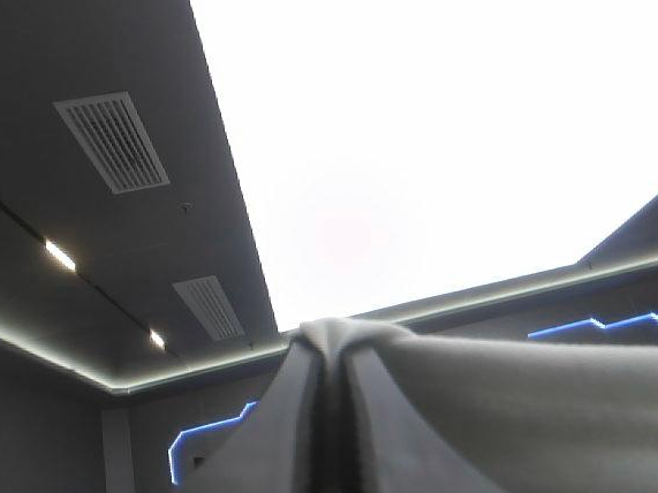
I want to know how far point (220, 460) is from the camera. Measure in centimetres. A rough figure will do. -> 7 cm
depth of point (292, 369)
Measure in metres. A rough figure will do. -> 0.10 m
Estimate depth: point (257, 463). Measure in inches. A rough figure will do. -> 3 in
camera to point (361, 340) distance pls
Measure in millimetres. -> 114 mm
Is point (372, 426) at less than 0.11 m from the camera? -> yes
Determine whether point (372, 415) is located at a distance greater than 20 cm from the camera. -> no
